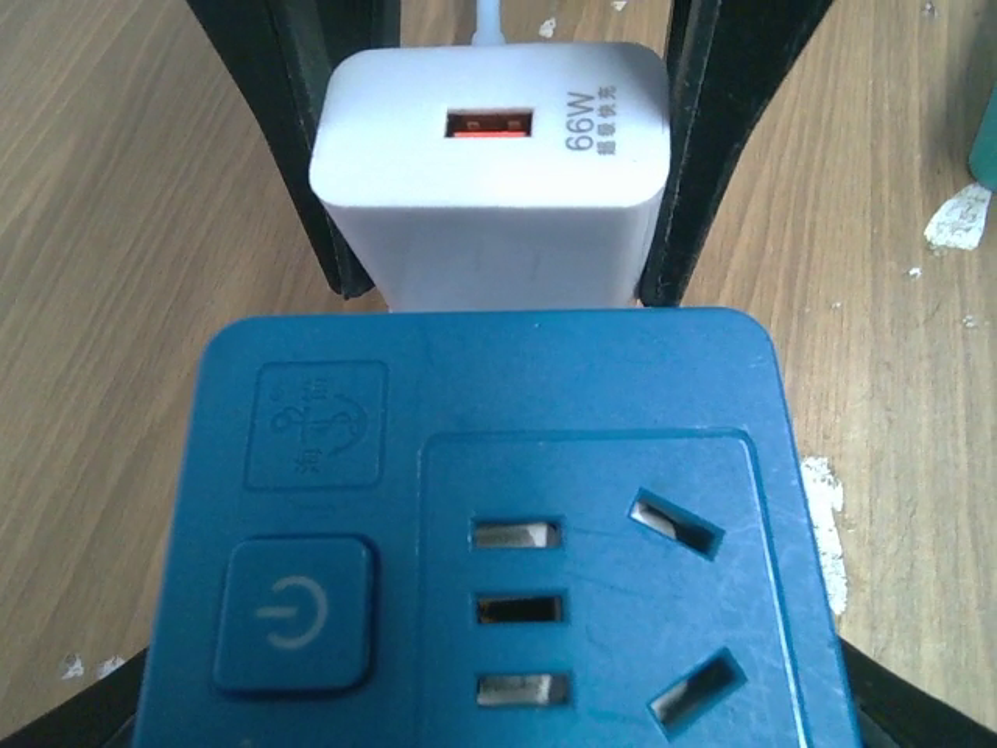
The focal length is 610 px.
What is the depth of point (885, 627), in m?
0.13
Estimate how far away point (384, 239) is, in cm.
9.1
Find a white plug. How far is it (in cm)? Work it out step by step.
Location: (489, 178)
Opposite edges: (310, 180), (667, 173)
Size in the image = sqrt((667 - 310)^2 + (180 - 173)^2) = 357 px
Real size ≈ 4.9 cm
Depth = focal length * real size / size in the image = 610 * 4.9 / 357 = 8.4 cm
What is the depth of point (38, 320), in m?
0.17
